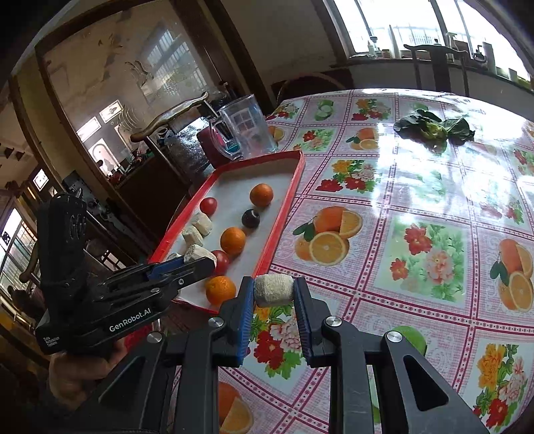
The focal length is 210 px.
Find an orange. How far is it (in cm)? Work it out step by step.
Position in the image: (232, 241)
Edge pixels: (228, 254), (237, 227)
Size in pixels = sqrt((237 - 228)^2 + (254 - 227)^2) = 28 px
Real size ≈ 3.6 cm
Depth = focal length * real size / size in pixels = 210 * 3.6 / 28 = 27.0 cm
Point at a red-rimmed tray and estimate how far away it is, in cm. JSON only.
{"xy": [230, 184], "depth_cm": 41.6}
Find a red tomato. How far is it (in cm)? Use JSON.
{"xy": [208, 205], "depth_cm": 35.5}
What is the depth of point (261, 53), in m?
1.314
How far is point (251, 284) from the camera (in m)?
0.113
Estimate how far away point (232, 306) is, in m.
0.092
